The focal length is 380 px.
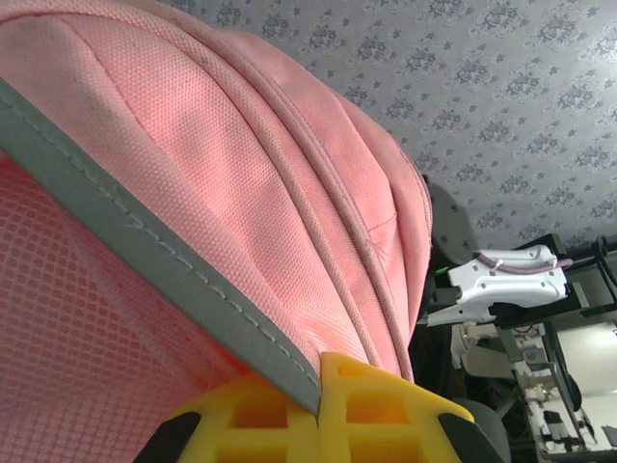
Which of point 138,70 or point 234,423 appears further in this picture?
point 138,70

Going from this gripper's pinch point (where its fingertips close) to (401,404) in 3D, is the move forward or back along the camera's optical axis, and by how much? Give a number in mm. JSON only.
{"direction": "back", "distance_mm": 25}

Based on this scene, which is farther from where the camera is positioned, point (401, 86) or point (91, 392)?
point (401, 86)

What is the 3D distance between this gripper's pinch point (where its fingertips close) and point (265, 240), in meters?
0.035

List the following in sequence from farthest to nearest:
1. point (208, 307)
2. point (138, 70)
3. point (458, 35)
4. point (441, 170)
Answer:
point (441, 170), point (458, 35), point (138, 70), point (208, 307)

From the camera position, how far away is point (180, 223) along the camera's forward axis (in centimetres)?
7.4

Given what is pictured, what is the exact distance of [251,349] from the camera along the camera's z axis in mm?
61

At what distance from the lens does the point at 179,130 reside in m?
0.093

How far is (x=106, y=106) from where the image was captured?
0.261 ft

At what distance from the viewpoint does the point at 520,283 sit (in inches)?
14.67

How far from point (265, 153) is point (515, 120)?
66.5 cm

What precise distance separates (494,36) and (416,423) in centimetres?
66.5

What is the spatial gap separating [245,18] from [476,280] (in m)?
0.557

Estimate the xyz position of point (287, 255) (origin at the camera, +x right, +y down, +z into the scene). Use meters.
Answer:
(-0.005, 0.006, 0.101)

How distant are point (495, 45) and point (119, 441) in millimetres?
683

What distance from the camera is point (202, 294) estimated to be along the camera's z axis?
0.201 feet

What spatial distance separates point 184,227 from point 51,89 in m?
0.043

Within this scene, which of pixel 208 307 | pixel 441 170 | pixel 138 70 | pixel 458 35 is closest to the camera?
pixel 208 307

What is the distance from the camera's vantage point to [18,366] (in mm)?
88

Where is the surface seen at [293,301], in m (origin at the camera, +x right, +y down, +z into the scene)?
(-0.003, 0.018, 0.097)

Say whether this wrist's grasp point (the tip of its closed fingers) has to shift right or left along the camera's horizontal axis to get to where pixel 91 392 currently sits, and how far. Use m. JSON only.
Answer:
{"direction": "left", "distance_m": 0.054}

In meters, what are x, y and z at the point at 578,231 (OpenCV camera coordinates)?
(0.535, 0.001, 0.735)

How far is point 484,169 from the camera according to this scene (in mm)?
696

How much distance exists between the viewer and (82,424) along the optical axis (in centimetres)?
8.9

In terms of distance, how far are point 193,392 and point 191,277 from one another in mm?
46

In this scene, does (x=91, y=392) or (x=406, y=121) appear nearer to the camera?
(x=91, y=392)

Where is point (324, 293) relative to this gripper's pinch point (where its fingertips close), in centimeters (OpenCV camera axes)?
(0.3, -1.7, 1.2)
